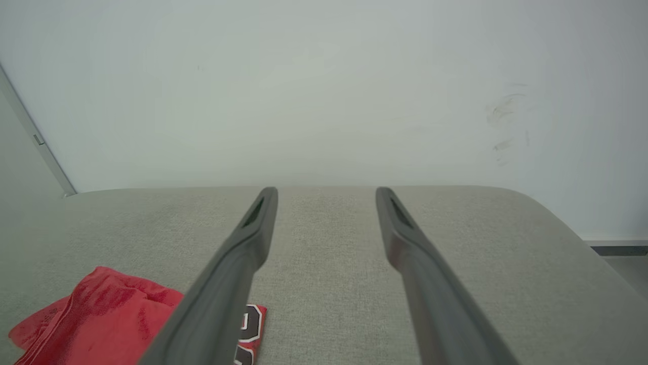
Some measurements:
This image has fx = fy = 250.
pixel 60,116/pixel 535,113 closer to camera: Pixel 535,113
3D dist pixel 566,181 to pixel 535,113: 22 cm
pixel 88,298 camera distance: 25 cm
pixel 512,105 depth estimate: 56 cm
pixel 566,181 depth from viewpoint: 63 cm
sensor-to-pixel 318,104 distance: 63 cm
